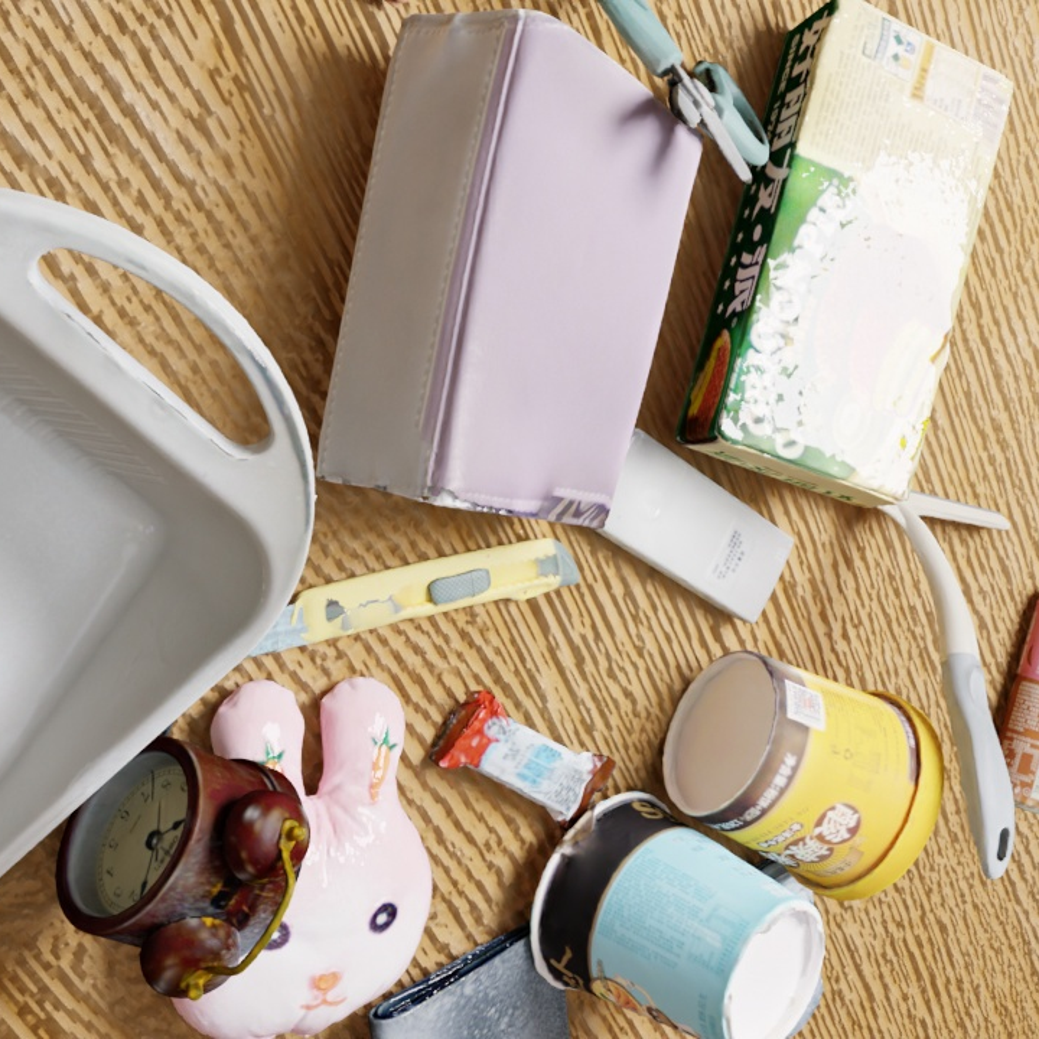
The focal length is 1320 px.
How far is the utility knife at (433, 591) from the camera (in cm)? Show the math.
Opposite edges: (269, 629), (576, 562)
True size across the view ≈ 14.7 cm
Size in the image = √((576 - 269)² + (629 - 562)²) = 314 px
Distance = focal length × true size / size in the image = 1320 × 14.7 / 314 = 61.8 cm
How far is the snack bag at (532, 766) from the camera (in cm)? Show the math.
Opposite edges: (447, 720), (592, 800)
True size across the view ≈ 8.3 cm
Size in the image = √((592 - 447)² + (800 - 720)²) = 166 px
Distance = focal length × true size / size in the image = 1320 × 8.3 / 166 = 66.0 cm
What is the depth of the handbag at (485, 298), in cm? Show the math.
Opposite edges: (557, 19), (458, 509)
True size across the view ≈ 21.9 cm
Size in the image = √((557 - 458)² + (509 - 19)²) = 500 px
Distance = focal length × true size / size in the image = 1320 × 21.9 / 500 = 57.8 cm
